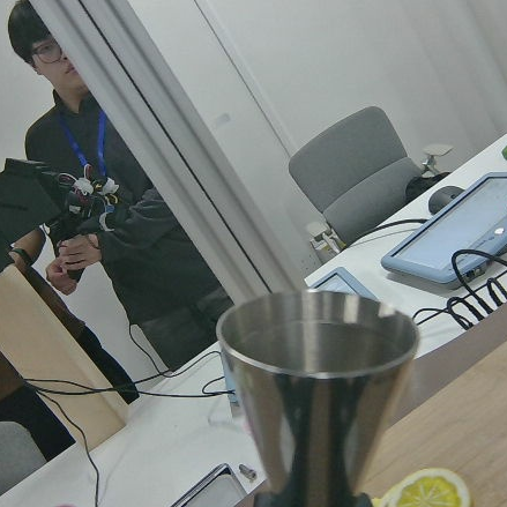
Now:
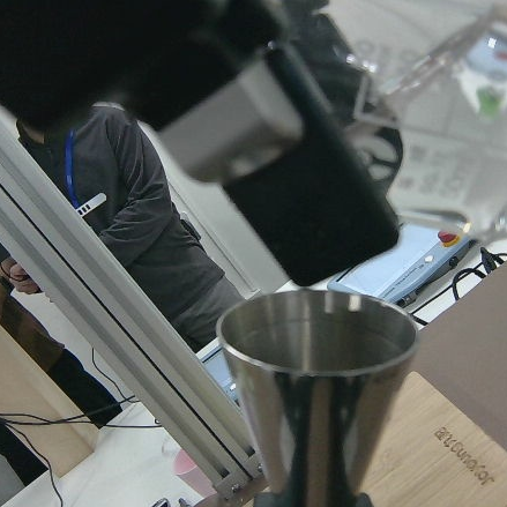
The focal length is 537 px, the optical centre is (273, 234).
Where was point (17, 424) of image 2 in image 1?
[50, 392]
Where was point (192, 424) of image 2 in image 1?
hidden
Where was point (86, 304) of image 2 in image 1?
[209, 224]
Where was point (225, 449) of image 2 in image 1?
hidden
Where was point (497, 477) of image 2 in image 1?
out of view
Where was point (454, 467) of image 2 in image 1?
out of view
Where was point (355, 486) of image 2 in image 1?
on the gripper
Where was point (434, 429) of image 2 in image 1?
out of view
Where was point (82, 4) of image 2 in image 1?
out of view
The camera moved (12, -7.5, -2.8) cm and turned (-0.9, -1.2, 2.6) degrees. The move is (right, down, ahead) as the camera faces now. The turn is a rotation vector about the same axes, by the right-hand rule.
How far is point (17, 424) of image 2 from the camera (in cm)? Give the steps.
Match in image 1: (50, 392)
Lens distortion: small
With the camera's turn undone = (50, 392) rotated by (0.9, 1.2, -2.6) degrees = (71, 391)
Shift in x = 71 - 17 = 54 px
Pixels from centre = 71 - 273 = -202 px
Depth = (focal length * move right - pixels from centre * move ahead) / shift = (537 * 12 - (-202) * (-2.8)) / 54 = (6444 - 565.6) / 54 = 5878.4 / 54 = 108.9 cm
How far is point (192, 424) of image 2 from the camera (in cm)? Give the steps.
Match in image 1: hidden, so can't triangulate
Estimated depth ~ 51.1 cm
